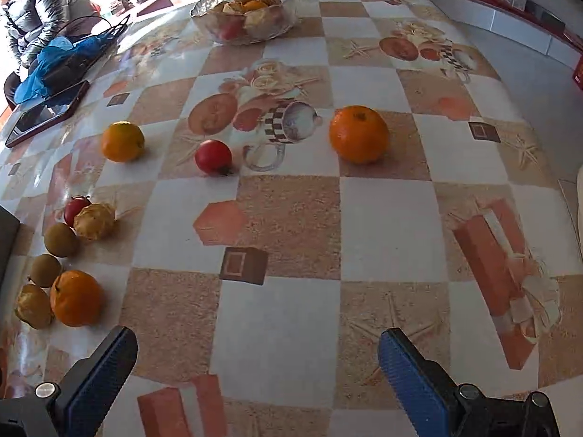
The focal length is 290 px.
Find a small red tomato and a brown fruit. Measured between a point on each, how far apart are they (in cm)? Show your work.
Small red tomato: at (211, 156), depth: about 17.3 cm
Brown fruit: at (60, 241), depth: about 17.3 cm
Gap in the image plane: about 12.3 cm
Depth gap = 17.3 - 17.3 = 0.0 cm
Straight-line distance = sqrt(gap in the image plane^2 + depth gap^2) = sqrt(12.3^2 + 0.0^2) = 12.3 cm
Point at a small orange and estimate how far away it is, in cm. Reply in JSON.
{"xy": [358, 132], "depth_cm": 14.9}
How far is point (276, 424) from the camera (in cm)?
12.2
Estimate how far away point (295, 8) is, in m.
0.22
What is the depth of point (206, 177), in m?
0.19
